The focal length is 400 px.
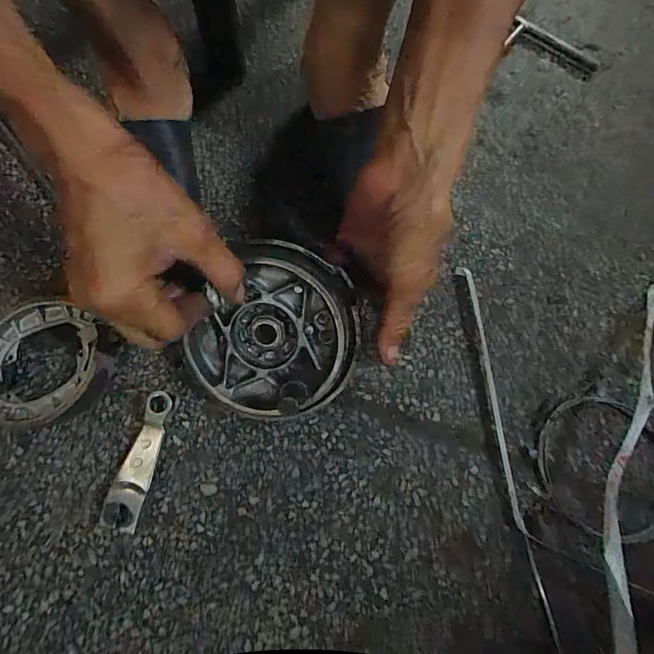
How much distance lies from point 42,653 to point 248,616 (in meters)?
0.134

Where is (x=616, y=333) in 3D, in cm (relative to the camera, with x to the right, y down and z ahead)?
(25.2, 0.5, 36.0)

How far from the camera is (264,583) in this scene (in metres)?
0.284

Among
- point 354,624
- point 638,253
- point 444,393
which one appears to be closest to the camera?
point 354,624

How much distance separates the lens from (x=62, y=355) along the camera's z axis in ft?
1.052

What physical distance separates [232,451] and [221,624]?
109mm

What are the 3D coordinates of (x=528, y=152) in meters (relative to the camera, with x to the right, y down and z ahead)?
(0.208, -0.182, 0.417)

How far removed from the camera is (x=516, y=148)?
417mm

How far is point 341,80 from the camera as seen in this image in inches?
11.18

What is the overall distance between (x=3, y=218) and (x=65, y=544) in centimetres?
28.4

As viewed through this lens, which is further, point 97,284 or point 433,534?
point 433,534

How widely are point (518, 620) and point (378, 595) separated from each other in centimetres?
9.9

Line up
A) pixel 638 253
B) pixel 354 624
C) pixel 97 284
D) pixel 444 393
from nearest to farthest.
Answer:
pixel 97 284
pixel 354 624
pixel 444 393
pixel 638 253

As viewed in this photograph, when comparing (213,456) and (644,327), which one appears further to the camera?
(644,327)

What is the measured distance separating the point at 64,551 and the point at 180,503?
0.270ft

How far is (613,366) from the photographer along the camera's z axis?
13.75 inches

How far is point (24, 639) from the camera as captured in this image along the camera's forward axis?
26.5cm

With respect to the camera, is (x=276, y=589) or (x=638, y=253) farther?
(x=638, y=253)

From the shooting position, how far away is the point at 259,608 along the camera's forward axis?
28.0 cm

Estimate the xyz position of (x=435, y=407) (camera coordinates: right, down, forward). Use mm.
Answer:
(86, 64, 328)

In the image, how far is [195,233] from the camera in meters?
0.209

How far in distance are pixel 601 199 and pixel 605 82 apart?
0.170 m

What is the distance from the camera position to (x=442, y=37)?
0.210 meters
